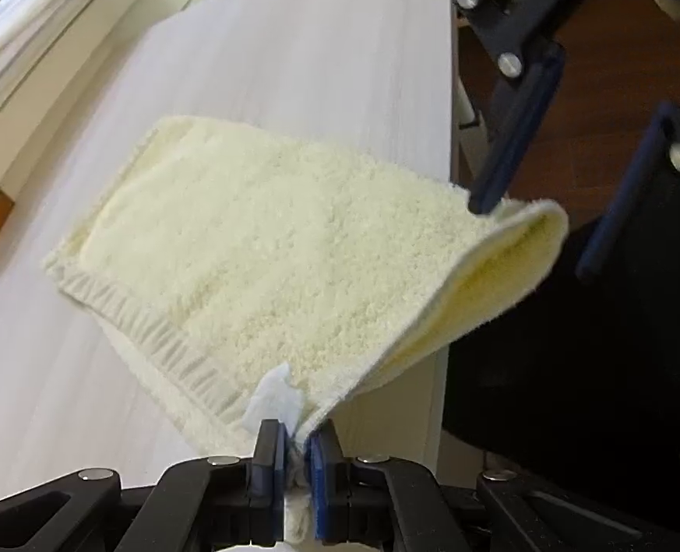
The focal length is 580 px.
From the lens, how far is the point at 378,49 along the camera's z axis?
13.13 inches

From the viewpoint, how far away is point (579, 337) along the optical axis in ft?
1.160

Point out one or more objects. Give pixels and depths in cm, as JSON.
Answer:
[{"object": "pale yellow towel", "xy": [290, 244], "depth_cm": 24.2}, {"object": "white table", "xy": [313, 36], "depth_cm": 38.0}, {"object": "side counter", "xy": [73, 5], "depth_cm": 51.9}]

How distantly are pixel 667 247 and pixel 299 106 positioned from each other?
24.7 centimetres

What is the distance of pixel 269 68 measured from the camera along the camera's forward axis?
14.96 inches

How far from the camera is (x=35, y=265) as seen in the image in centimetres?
37.1

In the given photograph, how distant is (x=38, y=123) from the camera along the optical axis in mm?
482

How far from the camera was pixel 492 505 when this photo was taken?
87 mm

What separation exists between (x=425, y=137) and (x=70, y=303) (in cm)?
22.1

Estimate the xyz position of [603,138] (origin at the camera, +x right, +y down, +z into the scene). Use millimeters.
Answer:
(527, -274, 1055)

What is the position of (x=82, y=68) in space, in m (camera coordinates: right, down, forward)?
(-0.271, -0.225, 0.552)

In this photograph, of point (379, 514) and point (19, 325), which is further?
point (19, 325)

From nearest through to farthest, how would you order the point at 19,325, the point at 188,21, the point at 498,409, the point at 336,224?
the point at 336,224 < the point at 19,325 < the point at 498,409 < the point at 188,21

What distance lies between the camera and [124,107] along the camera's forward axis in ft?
1.528

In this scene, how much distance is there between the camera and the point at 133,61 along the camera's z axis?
1.746ft

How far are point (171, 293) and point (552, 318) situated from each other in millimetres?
242

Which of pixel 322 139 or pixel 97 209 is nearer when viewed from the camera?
pixel 322 139

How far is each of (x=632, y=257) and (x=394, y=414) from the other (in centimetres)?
24.0
